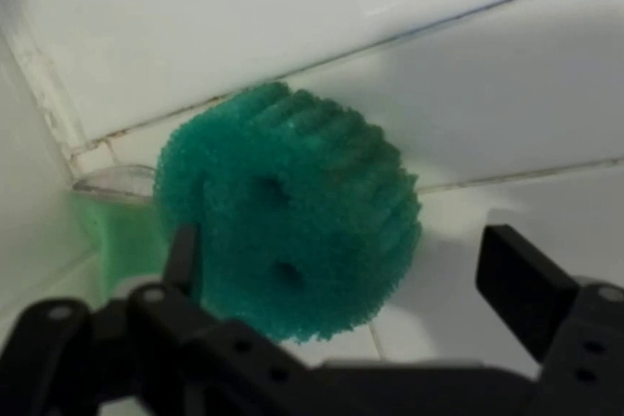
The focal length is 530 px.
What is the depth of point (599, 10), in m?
0.147
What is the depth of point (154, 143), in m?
0.258
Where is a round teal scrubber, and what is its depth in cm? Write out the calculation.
Location: (296, 210)
Endpoints: (229, 98), (357, 325)
Size in the image = √((357 − 229)² + (325 − 98)²) = 261 px
Actual size ≈ 8.9 cm
Distance from the camera = focal length × actual size ÷ size in the image = 530 × 8.9 ÷ 261 = 18.1 cm
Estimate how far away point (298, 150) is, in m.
0.169
